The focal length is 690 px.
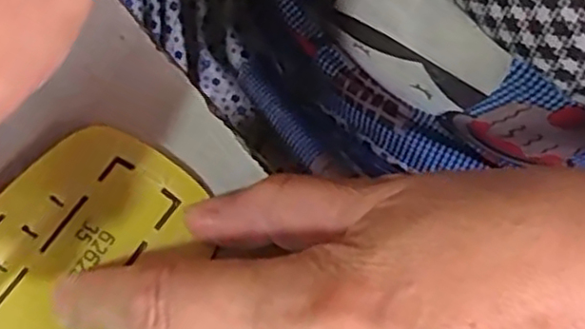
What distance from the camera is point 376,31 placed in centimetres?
27.6

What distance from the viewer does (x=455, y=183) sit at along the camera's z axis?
0.537 feet

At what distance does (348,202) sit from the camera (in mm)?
179

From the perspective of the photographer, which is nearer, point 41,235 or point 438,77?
point 41,235

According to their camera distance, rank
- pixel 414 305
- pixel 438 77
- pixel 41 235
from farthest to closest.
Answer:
pixel 438 77, pixel 41 235, pixel 414 305

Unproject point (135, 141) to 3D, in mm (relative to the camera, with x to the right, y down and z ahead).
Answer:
(-48, -8, 213)

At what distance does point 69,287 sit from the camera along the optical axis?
192 mm

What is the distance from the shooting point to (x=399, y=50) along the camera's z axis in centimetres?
27.2

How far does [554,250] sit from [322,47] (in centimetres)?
18.1

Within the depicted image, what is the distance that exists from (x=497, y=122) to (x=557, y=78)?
7.0 centimetres

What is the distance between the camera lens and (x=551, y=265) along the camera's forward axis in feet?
0.48

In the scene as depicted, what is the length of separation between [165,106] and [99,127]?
21 millimetres

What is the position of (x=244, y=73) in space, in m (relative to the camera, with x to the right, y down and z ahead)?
(-0.028, -0.056, 0.414)

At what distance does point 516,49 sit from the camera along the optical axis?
0.21 metres

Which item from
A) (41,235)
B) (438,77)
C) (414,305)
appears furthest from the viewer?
(438,77)

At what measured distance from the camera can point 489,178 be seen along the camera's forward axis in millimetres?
166

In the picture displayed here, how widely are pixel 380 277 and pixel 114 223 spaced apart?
0.305 ft

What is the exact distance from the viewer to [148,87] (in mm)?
222

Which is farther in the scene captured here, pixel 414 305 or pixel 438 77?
pixel 438 77

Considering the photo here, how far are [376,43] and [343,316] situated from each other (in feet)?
0.52

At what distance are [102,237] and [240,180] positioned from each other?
0.04m

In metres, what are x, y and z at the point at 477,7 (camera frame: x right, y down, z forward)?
(0.060, -0.051, 0.217)

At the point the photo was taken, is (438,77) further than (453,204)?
Yes
